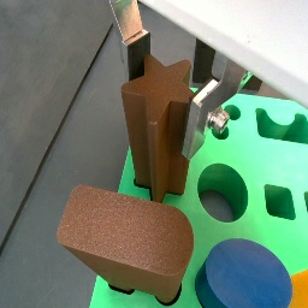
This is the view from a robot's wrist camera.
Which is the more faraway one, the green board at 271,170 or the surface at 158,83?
the green board at 271,170

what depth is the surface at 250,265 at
approximately 12.2 centimetres

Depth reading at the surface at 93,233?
approximately 8.4 centimetres

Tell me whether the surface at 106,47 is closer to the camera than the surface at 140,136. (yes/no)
no

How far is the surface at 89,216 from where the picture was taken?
approximately 8.8 centimetres

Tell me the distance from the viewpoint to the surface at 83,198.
approximately 9.2 centimetres

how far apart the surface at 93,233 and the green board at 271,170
approximately 20.3 centimetres

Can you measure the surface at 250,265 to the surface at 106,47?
approximately 41.2 centimetres

